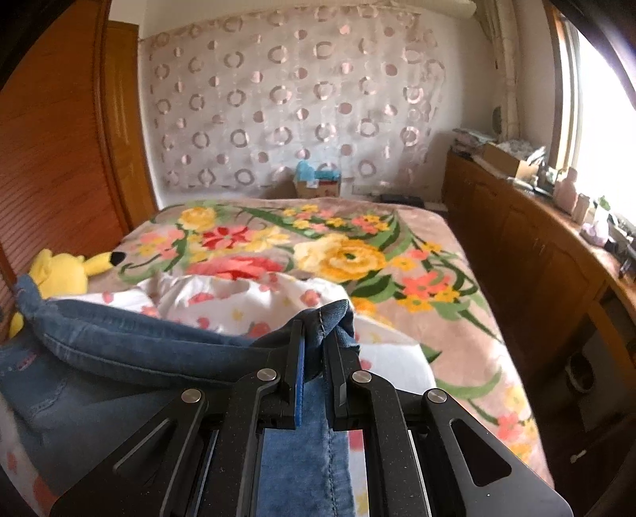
Input: Quick check: how far is pixel [130, 197] from pixel [493, 280]?
A: 152.8 cm
B: 258.4 cm
C: 739.0 cm
D: 437.0 cm
Output: B
Input: Please report the distance between the lens and pixel [493, 280].
A: 923.2 cm
B: 110.2 cm
C: 223.9 cm
D: 454.6 cm
Output: B
Input: Please estimate how far pixel [238, 93] lies from pixel [196, 265].
A: 243.7 cm
B: 134.9 cm
Output: B
Input: Please verify whether the lens is less than 200 cm from pixel [418, 264].
A: No
B: Yes
Output: B
Input: How much distance separates the camera from pixel [238, 93]?
A: 137.7 cm
B: 236.3 cm
Output: A
